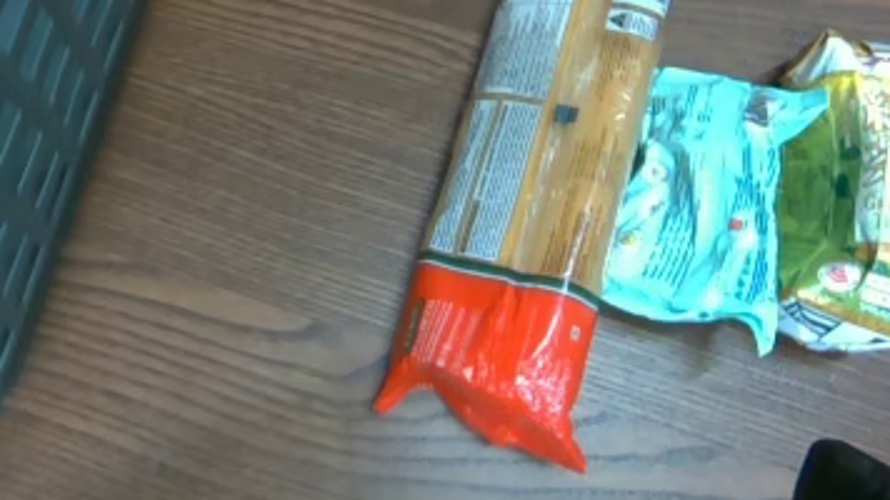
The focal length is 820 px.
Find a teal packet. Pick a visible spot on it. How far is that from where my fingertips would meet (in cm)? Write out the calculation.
Where the fingertips would meet: pixel (343, 486), depth ≈ 9.5 cm
Teal packet: pixel (688, 268), depth ≈ 33.7 cm
Forward = object depth − fingertip depth = 33.7 − 9.5 = 24.2 cm
Right of the fingertips ≈ 14.1 cm
Down from the fingertips ≈ -0.5 cm
Total distance = √(forward² + right² + down²) = √(24.2² + 14.1² + (-0.5)²) = 28.0 cm
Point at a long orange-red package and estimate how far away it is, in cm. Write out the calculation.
Pixel: (501, 313)
Opposite edges: (463, 120), (632, 156)
Span in pixels = √((632 − 463)² + (156 − 120)²) = 173 px
Physical span ≈ 7.5 cm
Depth = focal length × physical span / span in pixels = 820 × 7.5 / 173 = 35.5 cm
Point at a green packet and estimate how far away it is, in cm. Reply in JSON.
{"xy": [851, 308], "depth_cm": 31.4}
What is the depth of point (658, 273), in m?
0.343
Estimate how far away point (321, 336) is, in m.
0.369
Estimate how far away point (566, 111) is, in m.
0.351
